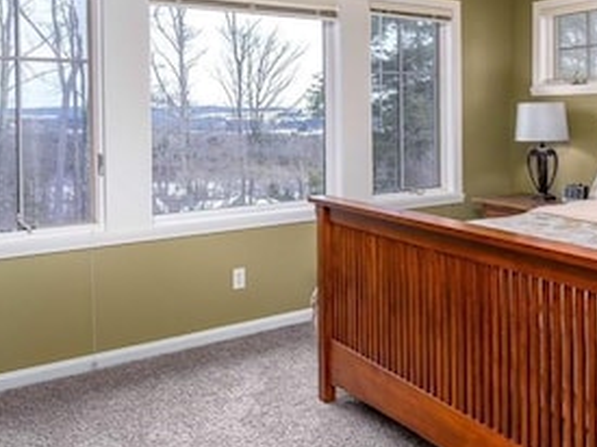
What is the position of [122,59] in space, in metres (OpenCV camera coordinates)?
(-0.89, -0.87, 3.29)

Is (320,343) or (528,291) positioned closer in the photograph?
(528,291)

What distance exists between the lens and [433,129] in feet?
14.6

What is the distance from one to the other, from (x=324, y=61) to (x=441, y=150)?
1165 mm

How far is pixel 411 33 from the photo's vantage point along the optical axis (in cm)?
425

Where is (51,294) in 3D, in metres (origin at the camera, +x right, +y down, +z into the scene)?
(-1.17, 0.31, 3.33)

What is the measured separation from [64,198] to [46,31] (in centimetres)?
84

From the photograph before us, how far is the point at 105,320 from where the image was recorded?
347cm

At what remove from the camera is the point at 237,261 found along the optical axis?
12.4 feet

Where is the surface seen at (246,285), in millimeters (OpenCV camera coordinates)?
(-275, 328, 3822)

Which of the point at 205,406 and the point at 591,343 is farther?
the point at 205,406

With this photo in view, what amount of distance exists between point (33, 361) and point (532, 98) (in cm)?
355

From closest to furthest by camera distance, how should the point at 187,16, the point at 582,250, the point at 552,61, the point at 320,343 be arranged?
the point at 582,250 < the point at 320,343 < the point at 187,16 < the point at 552,61

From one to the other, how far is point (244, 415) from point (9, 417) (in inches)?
38.7

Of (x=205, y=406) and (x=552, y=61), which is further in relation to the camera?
(x=552, y=61)

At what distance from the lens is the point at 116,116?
3.34 metres

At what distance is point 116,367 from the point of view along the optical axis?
3.47 meters

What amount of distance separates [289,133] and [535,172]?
1.81 metres

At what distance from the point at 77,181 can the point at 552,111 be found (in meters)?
2.89

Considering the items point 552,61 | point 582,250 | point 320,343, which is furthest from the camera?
point 552,61

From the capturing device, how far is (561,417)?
1.81 m

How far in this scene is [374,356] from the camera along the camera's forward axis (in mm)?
2638

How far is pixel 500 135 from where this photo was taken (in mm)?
4636
